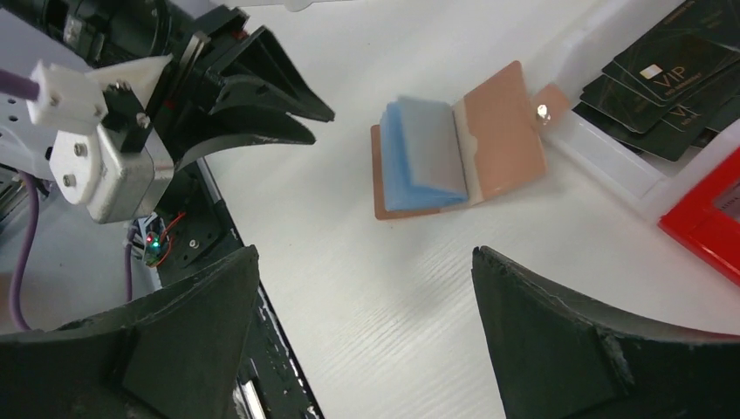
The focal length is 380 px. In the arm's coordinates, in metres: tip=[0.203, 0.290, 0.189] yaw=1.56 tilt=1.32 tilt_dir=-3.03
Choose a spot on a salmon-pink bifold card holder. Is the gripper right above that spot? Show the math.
Salmon-pink bifold card holder: pixel (458, 153)
Spot straight below the gripper: (457, 312)
Offset right in the image ≈ 0.016 m
Offset up in the image ≈ 0.136 m
Image right, in the arm's axes = (cos(yaw), sin(yaw)) = (cos(1.56), sin(1.56)) = (0.011, 1.000)
Image up, in the arm's axes = (-sin(yaw), cos(yaw)) = (-1.000, 0.011)
Move = offset right * image right + offset up * image up = 0.016 * (0.011, 1.000) + 0.136 * (-1.000, 0.011) = (-0.136, 0.017) m
Target = tip + move = (0.203, 0.290) + (-0.136, 0.017) = (0.067, 0.307) m
Length of the move = sqrt((-0.136)^2 + 0.017^2) = 0.137 m
Lined up (within 0.02 m)? 0.137 >= 0.02, so no
